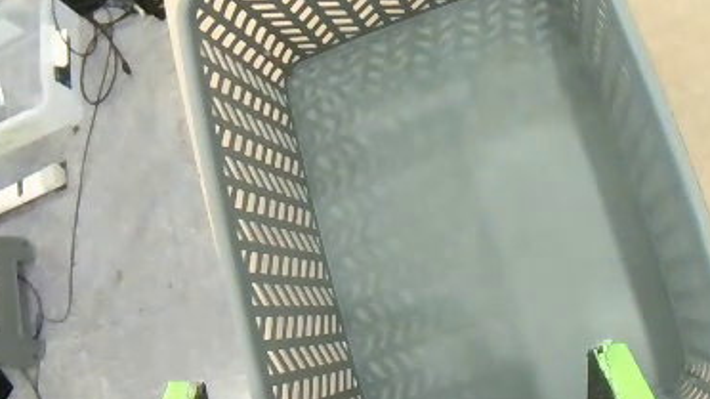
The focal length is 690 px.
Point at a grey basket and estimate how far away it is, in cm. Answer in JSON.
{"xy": [455, 195], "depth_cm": 43.2}
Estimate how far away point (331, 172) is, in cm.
45.5
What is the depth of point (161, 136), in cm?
154.3
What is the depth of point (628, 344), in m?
0.390
